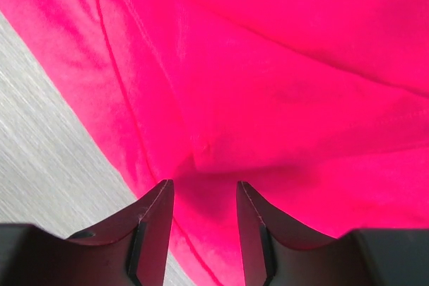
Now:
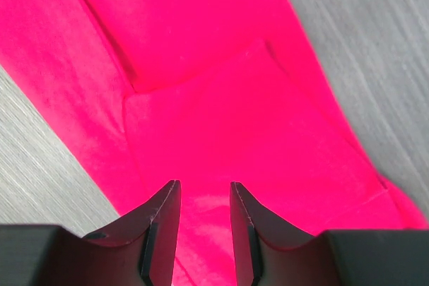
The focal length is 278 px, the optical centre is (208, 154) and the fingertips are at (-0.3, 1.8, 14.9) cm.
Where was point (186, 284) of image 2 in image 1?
[187, 254]
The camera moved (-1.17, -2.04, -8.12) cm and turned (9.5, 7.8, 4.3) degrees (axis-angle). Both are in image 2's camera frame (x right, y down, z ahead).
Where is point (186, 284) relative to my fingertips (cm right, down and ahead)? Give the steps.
Same point in image 1: (187, 254)
Lens distortion: small
With the camera's turn undone = (187, 254) rotated by (-9.5, -7.8, -4.3) degrees = (155, 315)
Parallax in x = 155 − 186 = -31 px
Pixels from centre = 155 − 208 = -53 px
Depth = (focal length × move right − pixels from centre × move ahead) / parallax = (278 × (-1.17) − (-53) × (-8.12)) / (-31) = (-325.26 − 430.36) / (-31) = -755.62 / (-31) = 24.4 cm
Right of the camera ≈ -1.9 cm
Down from the camera ≈ 11.6 cm
Offset = (right, down, depth) − fingertips = (-1.9, 11.6, 24.4) − (-0.3, 1.8, 14.9) = (-1.6, 9.8, 9.5) cm
Would closing now pinch that exact spot? no
